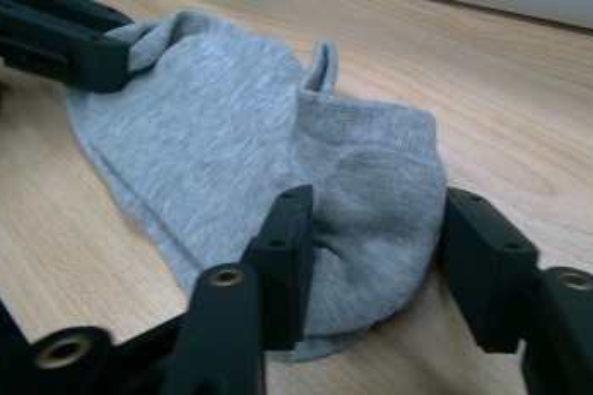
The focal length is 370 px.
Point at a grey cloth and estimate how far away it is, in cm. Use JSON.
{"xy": [224, 129], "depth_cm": 12.9}
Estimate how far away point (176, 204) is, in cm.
11.4
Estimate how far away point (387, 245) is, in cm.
8.9
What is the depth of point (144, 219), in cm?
11.8
